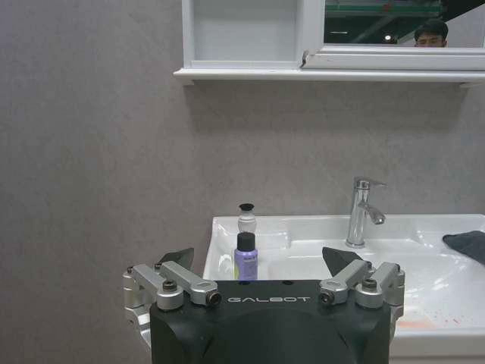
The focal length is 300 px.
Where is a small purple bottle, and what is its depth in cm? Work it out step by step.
Position in the image: (246, 253)
Edges: (234, 256), (257, 256)
Size in the image = 257 - 234 = 23 px
Real size ~ 4.2 cm
Distance = focal length * real size / size in the image = 300 * 4.2 / 23 = 54.8 cm
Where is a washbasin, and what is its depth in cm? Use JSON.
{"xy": [432, 291], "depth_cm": 71.2}
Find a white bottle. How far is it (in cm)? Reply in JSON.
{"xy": [246, 223], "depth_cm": 67.1}
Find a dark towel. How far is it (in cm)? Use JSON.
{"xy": [468, 243], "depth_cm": 76.9}
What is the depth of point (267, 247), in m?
0.805
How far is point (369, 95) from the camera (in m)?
0.821
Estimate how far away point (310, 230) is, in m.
0.855
